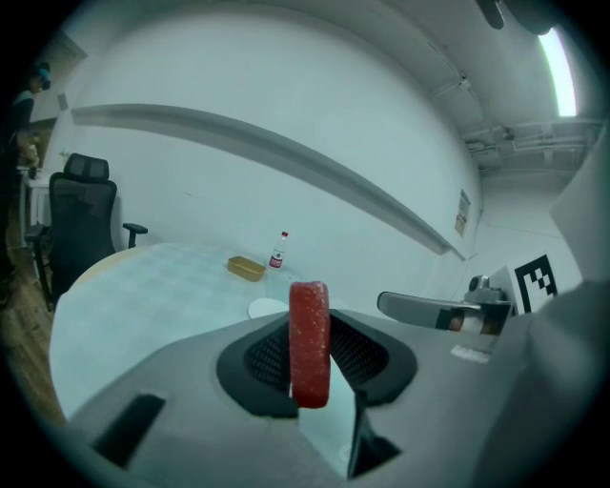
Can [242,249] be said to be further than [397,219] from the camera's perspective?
No

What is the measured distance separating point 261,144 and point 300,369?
3.605 feet

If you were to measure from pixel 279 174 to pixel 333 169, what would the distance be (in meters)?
0.37

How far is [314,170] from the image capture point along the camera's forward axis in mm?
941

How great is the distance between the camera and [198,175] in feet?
2.54

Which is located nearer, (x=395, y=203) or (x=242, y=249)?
(x=242, y=249)

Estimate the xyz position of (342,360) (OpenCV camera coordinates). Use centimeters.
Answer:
(2.5, 8.4, 8.5)

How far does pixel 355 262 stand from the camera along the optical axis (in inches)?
45.50

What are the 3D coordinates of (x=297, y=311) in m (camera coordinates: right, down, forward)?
(-0.006, 0.045, 0.090)

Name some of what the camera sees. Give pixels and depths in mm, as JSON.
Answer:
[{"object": "meat", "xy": [310, 344], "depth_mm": 82}]

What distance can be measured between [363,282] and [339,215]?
0.64 metres

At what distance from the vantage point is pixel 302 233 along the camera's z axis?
100.9 centimetres

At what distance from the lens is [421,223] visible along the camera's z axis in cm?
117.1

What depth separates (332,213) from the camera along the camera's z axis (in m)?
1.03

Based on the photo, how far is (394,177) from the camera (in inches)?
36.42

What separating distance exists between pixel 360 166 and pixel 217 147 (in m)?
0.96

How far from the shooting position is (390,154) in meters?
0.88

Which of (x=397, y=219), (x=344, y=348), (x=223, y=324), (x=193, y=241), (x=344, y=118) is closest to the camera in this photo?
(x=344, y=348)
